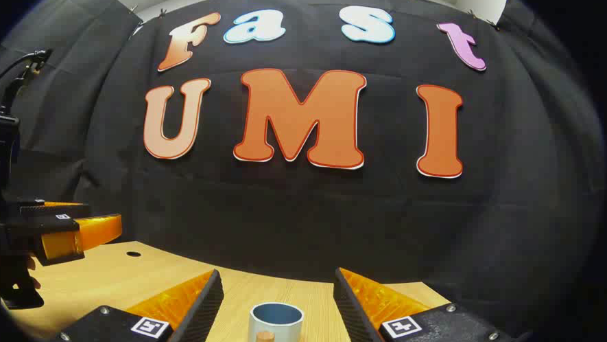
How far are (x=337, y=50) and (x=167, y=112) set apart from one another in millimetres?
706

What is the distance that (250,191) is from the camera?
0.690 m

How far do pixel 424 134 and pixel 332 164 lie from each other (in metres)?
0.310

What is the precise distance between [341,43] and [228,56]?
427mm

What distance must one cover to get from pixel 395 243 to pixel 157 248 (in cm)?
88.3

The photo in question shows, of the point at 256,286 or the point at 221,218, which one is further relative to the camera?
the point at 221,218

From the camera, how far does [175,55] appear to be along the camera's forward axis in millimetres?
766

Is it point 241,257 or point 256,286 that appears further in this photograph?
point 241,257

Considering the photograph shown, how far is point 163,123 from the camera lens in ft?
2.466

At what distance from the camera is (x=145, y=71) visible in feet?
2.528

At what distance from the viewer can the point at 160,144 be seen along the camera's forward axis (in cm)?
75.0

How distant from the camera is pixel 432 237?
1.951 ft

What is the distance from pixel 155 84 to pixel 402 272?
1326 mm

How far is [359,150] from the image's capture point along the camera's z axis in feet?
2.076

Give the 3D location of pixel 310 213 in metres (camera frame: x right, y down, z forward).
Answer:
(0.023, 0.145, 0.661)

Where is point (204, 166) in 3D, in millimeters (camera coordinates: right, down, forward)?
(-343, -20, 716)

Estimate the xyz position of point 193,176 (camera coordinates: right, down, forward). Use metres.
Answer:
(-0.395, 0.022, 0.723)

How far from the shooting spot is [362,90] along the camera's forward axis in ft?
2.057

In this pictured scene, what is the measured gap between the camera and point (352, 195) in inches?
25.14

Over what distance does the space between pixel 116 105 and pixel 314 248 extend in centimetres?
117.4
